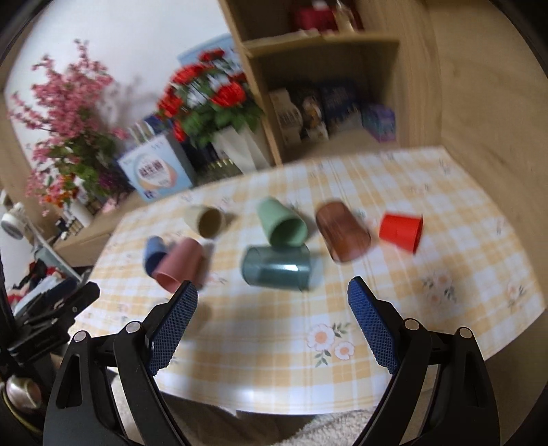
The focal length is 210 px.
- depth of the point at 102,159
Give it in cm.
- 90.6 cm
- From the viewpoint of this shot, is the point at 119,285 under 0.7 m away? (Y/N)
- Y
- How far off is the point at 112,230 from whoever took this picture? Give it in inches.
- 32.2 in
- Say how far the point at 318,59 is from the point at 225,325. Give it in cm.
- 90.6 cm
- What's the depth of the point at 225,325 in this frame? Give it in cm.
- 30.8 cm
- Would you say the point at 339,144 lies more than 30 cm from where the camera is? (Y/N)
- Y
